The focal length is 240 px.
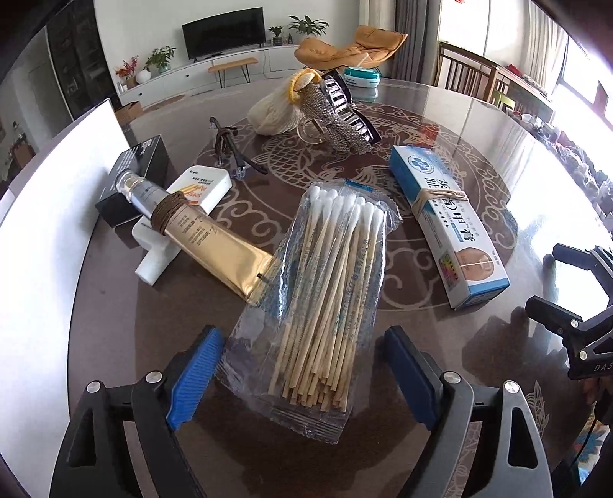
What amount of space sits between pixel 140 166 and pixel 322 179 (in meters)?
0.167

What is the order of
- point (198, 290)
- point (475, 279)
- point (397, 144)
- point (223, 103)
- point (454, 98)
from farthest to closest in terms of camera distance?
point (454, 98)
point (223, 103)
point (397, 144)
point (198, 290)
point (475, 279)

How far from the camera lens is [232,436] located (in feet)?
0.309

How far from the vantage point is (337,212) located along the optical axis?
0.130m

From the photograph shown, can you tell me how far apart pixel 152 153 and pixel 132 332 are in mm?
165

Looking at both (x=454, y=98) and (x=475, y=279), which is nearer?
(x=475, y=279)

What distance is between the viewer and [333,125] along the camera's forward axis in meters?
0.181

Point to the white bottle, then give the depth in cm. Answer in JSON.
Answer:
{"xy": [214, 183], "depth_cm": 16.6}

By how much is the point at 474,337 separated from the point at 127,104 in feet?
10.465

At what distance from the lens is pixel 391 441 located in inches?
3.50

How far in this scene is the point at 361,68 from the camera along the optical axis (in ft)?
1.116

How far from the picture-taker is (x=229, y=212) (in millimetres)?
172

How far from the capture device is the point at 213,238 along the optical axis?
0.129 meters

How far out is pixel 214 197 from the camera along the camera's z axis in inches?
6.60

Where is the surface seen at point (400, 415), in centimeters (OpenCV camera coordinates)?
(5.2, 7.7, 9.6)

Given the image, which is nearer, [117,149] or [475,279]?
[475,279]

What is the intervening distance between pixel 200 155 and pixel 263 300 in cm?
20.2

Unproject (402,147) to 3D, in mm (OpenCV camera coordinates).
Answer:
(90, -104, 174)
